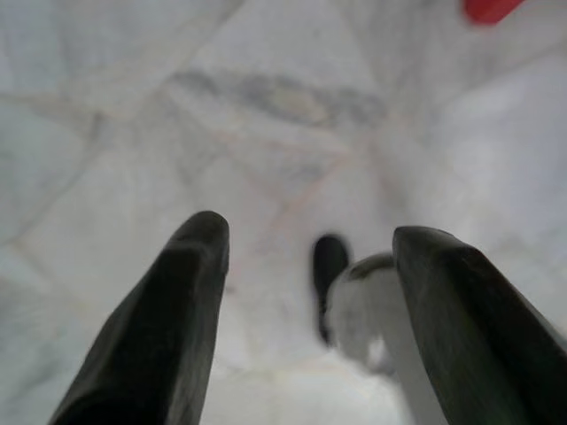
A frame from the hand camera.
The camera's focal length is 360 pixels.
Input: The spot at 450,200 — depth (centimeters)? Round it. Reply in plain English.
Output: The spot at 450,200 is at a depth of 64 centimeters.
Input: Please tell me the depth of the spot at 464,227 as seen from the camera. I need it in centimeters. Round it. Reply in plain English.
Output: The depth of the spot at 464,227 is 64 centimeters.
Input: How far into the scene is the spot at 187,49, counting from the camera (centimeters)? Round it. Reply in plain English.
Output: The spot at 187,49 lies at roughly 65 centimeters from the camera.
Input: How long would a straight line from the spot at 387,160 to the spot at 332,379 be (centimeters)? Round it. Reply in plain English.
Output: The vector from the spot at 387,160 to the spot at 332,379 has a length of 40 centimeters.
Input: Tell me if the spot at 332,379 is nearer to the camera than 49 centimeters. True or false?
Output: false
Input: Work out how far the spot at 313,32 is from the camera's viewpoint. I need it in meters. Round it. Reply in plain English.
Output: The range from the camera to the spot at 313,32 is 0.64 meters.
